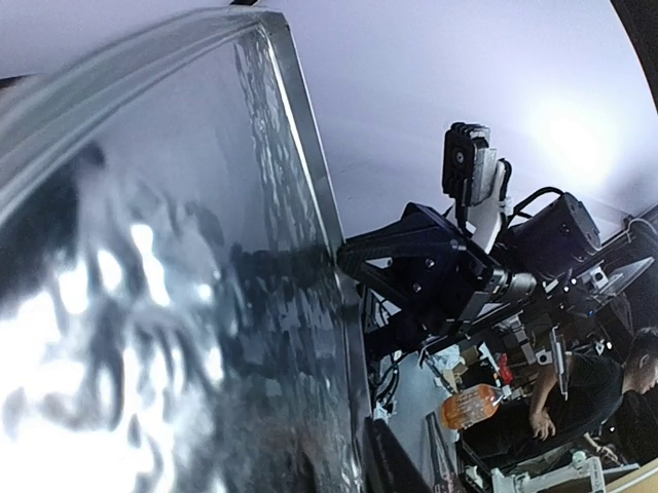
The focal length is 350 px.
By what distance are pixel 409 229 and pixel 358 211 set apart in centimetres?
59.2

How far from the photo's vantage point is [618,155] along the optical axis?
2.095 ft

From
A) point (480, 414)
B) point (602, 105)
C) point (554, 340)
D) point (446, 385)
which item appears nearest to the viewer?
point (602, 105)

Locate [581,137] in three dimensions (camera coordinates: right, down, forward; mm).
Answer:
(617, -262, 647)

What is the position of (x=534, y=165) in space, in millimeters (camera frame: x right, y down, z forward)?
(500, -192, 707)

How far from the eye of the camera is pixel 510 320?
2.867 feet

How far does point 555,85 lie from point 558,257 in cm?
62.8

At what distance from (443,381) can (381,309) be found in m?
0.383

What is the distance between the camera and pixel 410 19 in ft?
2.048

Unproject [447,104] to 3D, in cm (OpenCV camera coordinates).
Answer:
(27.7, -31.3, 69.0)

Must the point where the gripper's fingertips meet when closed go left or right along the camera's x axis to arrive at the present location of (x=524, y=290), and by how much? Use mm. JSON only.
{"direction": "right", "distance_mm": 185}

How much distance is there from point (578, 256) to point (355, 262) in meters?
0.181

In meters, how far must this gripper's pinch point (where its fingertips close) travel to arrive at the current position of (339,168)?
0.745

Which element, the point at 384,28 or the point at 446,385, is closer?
the point at 384,28

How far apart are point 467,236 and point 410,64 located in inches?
22.77

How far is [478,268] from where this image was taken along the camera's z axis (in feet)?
0.746

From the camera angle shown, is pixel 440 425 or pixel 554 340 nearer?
pixel 554 340

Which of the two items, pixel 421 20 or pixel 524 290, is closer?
pixel 524 290

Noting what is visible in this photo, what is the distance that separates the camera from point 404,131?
73.6 cm

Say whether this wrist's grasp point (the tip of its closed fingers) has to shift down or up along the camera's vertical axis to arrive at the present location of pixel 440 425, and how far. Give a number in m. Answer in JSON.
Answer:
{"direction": "down", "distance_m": 0.425}

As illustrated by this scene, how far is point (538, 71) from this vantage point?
61.1 cm

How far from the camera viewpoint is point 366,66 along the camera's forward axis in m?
0.690

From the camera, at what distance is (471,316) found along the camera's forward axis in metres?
0.240

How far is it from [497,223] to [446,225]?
0.127 ft

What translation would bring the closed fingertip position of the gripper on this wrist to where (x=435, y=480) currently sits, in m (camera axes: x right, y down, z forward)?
(0.244, 0.442, 0.522)

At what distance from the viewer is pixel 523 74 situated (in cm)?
62.2

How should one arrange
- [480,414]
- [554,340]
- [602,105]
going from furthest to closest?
[480,414] → [554,340] → [602,105]
